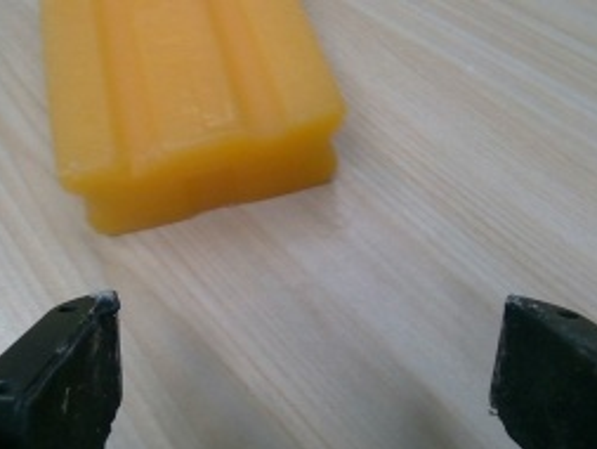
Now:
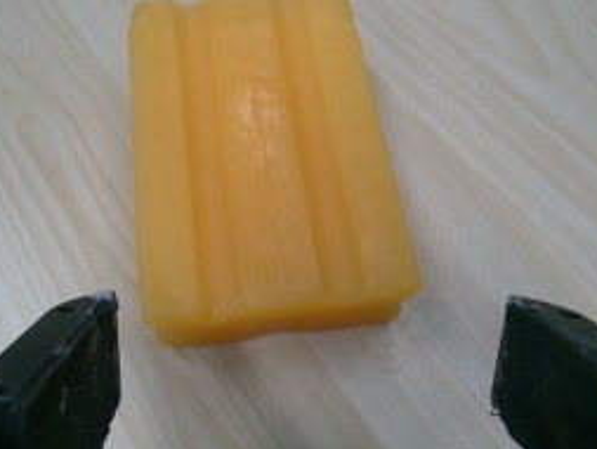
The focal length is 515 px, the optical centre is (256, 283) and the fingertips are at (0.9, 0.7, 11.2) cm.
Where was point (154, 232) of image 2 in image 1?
[65, 98]
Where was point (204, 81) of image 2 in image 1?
out of view
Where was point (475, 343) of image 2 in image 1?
[422, 189]
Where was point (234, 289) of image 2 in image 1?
[151, 138]
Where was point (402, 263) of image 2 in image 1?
[319, 84]
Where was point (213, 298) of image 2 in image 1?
[130, 151]
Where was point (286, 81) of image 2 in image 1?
out of view
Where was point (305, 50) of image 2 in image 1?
out of view
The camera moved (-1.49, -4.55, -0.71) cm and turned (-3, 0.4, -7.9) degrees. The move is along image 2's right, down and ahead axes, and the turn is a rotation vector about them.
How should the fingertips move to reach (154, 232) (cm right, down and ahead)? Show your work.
In image 1: (65, 98)
Lens distortion: small
With the camera's turn undone = (65, 98) rotated by (3, -0.4, 7.9) degrees = (86, 41)
Parallax in y = 41 − 232 = -191 px
Pixels from centre = 41 − 283 = -242 px
Depth = (focal length × move down − pixels from centre × move ahead) ÷ parallax = (515 × (-4.55) − (-242) × (-0.71)) ÷ (-191) = (-2343.25 − 171.82) ÷ (-191) = -2515.07 ÷ (-191) = 13.2 cm
Right of the camera = (x − centre x) × depth ÷ focal length = (154 − 256) × 13.2 ÷ 515 = -2.6 cm
Down from the camera = (y − centre y) × depth ÷ focal length = (232 − 283) × 13.2 ÷ 515 = -1.3 cm
Offset = (right, down, depth) − fingertips = (-2.6, -1.3, 13.2) − (0.9, 0.7, 11.2) = (-3.5, -2.0, 2.0) cm
Between the fingers? no
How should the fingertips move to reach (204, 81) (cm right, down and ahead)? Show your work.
In image 1: out of view, so can't triangulate
Depth ≈ 14.9 cm
Right of the camera = (x − centre x) × depth ÷ focal length = (204 − 256) × 14.9 ÷ 515 = -1.5 cm
Down from the camera = (y − centre y) × depth ÷ focal length = (81 − 283) × 14.9 ÷ 515 = -5.8 cm
Offset = (right, down, depth) − fingertips = (-1.5, -5.8, 14.9) − (0.9, 0.7, 11.2) = (-2.4, -6.5, 3.7) cm
Between the fingers? no
